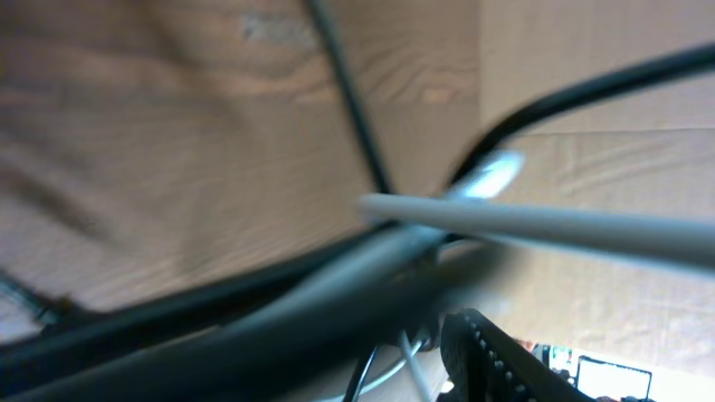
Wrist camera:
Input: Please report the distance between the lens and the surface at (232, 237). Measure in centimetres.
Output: 22.0 centimeters
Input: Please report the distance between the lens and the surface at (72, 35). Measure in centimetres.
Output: 14.5 centimeters
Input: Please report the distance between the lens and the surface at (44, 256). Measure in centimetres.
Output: 14.3 centimeters
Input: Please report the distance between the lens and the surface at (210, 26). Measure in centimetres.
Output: 19.7 centimeters
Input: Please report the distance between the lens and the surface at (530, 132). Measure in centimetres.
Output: 64.6 centimeters
